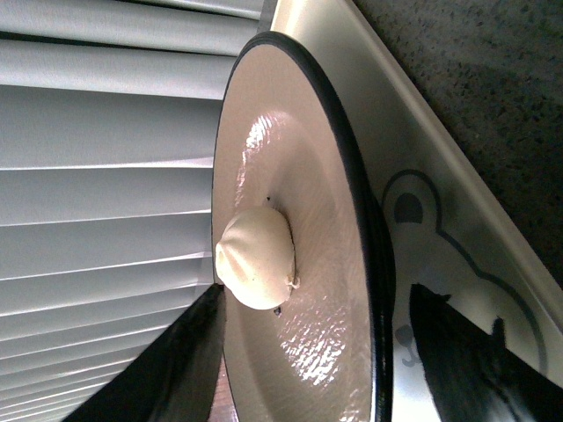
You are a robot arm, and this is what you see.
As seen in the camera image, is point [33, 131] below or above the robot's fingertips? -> Above.
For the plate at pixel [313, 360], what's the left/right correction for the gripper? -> 0.7 cm right.
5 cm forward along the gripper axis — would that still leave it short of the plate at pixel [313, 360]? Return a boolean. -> False
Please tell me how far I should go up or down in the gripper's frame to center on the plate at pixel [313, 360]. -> 7.5 cm down.
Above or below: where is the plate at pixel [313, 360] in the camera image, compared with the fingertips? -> Below.
